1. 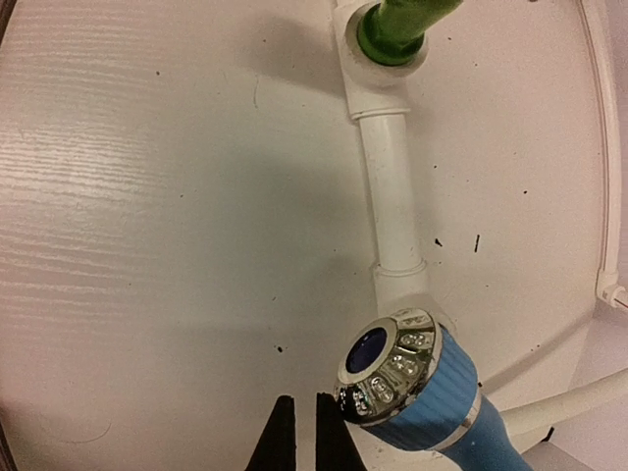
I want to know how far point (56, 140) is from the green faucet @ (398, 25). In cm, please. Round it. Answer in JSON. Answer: {"value_cm": 16}
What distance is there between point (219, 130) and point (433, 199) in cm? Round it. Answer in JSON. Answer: {"value_cm": 15}
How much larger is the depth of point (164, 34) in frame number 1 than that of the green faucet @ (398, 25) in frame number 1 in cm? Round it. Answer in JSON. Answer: {"value_cm": 4}
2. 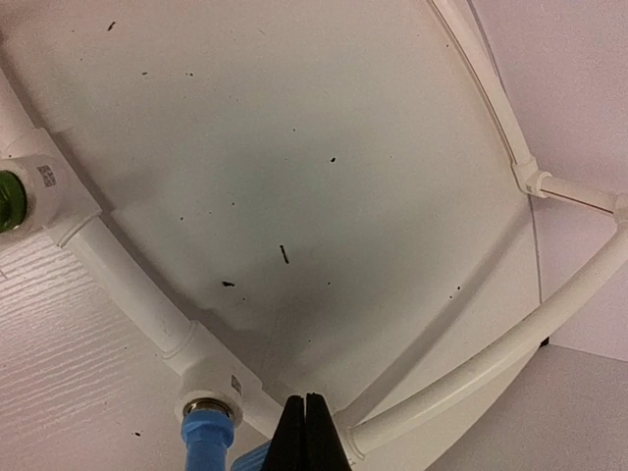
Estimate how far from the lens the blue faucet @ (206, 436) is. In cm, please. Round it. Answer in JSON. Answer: {"value_cm": 14}
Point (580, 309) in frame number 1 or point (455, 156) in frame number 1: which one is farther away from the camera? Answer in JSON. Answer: {"value": "point (580, 309) in frame number 1"}
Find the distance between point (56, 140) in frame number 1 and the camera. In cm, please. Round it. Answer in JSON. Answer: {"value_cm": 13}
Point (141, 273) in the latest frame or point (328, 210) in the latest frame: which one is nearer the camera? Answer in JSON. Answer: {"value": "point (141, 273) in the latest frame"}
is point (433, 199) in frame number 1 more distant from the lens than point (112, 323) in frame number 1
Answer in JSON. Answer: {"value": true}
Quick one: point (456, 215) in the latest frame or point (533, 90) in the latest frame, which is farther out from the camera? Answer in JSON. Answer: {"value": "point (533, 90) in the latest frame"}
